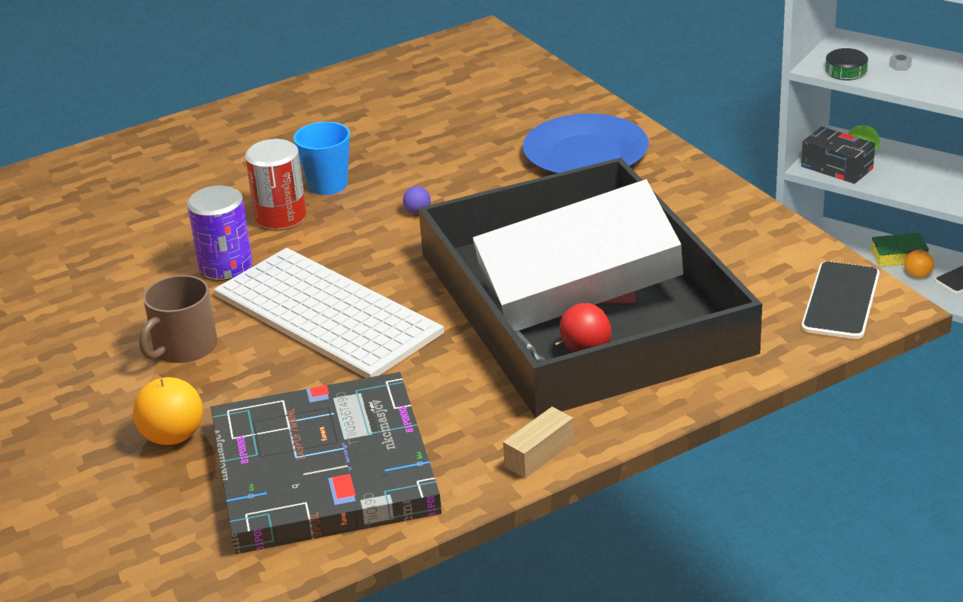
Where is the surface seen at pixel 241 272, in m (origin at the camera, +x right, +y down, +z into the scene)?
(-0.326, -0.038, 2.322)

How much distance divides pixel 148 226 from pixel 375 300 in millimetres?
417

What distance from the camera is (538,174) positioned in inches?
98.71

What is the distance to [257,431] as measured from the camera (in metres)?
1.995

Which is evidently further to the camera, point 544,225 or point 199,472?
point 544,225

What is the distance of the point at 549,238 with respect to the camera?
2.173m

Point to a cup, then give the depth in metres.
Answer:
[324, 156], 2.446 metres

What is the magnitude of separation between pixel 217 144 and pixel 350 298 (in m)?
0.524

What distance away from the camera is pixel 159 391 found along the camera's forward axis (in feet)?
6.553

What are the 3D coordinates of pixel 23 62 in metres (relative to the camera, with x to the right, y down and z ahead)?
(-1.313, -0.683, 4.916)

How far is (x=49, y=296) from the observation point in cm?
231.4

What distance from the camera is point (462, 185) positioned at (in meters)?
2.495

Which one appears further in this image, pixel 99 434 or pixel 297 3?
pixel 297 3

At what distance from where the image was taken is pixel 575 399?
2.040 metres

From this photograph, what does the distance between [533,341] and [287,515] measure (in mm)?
441

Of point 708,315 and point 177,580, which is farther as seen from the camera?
point 708,315

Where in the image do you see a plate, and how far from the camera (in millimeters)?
(584, 141), 2573 millimeters

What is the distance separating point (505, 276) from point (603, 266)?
0.123 metres

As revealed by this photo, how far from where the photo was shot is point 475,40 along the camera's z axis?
289.1 cm
